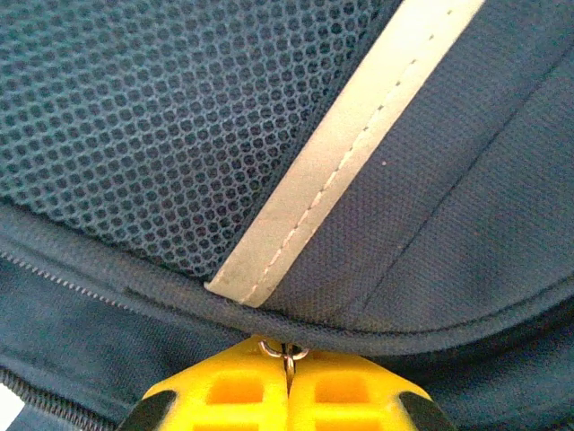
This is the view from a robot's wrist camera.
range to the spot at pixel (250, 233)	7.6 cm.
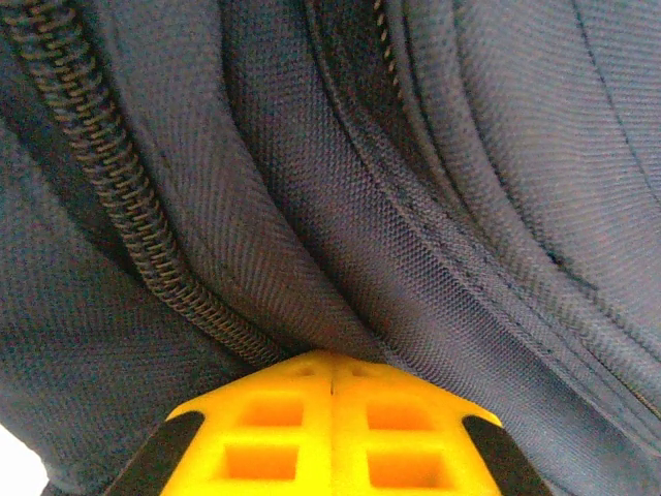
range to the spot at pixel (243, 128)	6.6 cm.
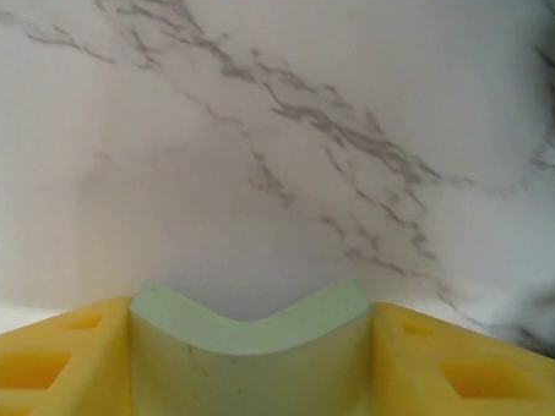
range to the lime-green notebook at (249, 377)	8.0 cm.
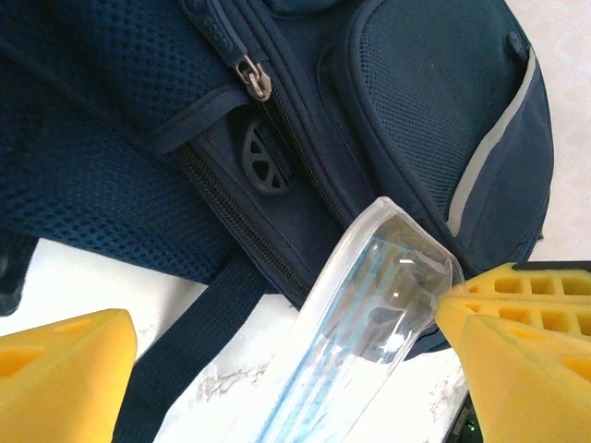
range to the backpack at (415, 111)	17.4 cm.
